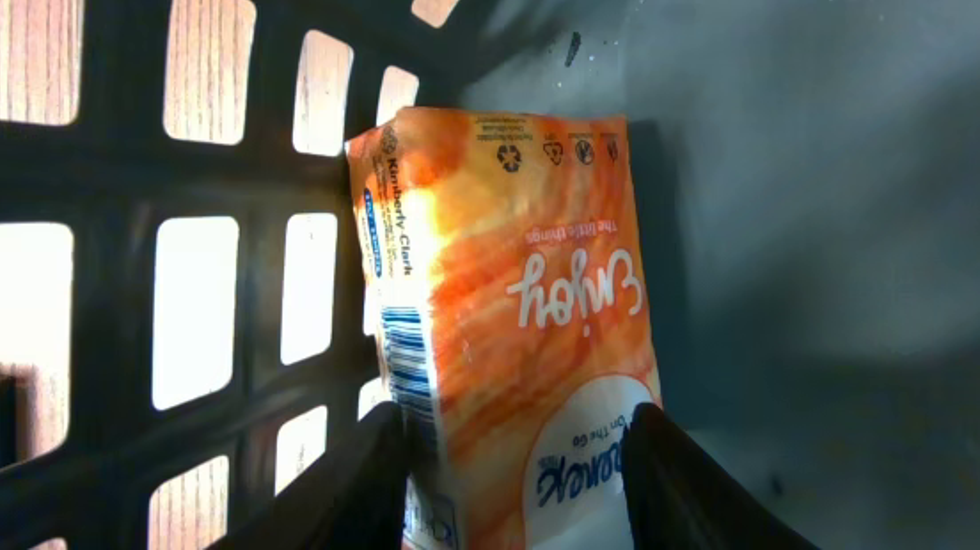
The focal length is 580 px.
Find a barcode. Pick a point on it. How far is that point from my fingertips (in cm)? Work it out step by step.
Where the fingertips would meet: pixel (502, 435), depth: about 9.5 cm
Barcode: pixel (407, 361), depth: about 8.5 cm
Forward = object depth - fingertip depth = 8.5 - 9.5 = -1.0 cm
Right of the fingertips: about -1.4 cm
Down from the fingertips: about -1.5 cm
Straight-line distance = sqrt(forward^2 + right^2 + down^2) = sqrt((-1.0)^2 + (-1.4)^2 + (-1.5)^2) = 2.3 cm
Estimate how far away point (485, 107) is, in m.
0.129
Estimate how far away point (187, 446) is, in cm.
7.5
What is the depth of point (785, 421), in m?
0.124
